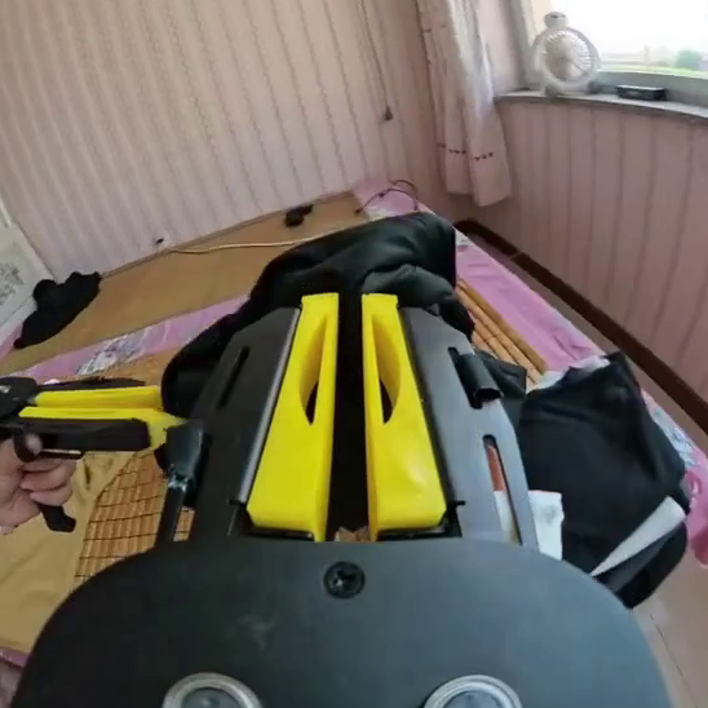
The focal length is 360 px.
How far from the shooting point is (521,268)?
1.651 m

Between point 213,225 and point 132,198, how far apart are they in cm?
45.9

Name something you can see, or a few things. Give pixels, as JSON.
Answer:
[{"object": "garment", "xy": [370, 257]}]

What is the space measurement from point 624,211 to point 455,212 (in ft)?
3.507

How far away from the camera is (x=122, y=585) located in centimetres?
4.5

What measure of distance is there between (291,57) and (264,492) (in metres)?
1.842

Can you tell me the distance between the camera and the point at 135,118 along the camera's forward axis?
4.231ft

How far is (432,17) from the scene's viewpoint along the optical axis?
1.108 meters

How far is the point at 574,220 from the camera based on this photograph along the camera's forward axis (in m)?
1.206

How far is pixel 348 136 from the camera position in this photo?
1.560m

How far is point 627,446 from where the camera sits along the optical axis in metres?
0.290

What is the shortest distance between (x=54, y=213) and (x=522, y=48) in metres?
2.420

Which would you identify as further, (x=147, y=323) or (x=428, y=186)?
(x=428, y=186)

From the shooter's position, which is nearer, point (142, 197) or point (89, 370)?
point (89, 370)

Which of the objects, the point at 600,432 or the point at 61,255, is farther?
the point at 61,255

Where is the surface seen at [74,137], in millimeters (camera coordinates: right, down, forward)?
(-1404, -1017, 1257)

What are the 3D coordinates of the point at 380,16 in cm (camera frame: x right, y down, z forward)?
(13.8, -154.2, 120.5)

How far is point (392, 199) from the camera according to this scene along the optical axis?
1.328 meters
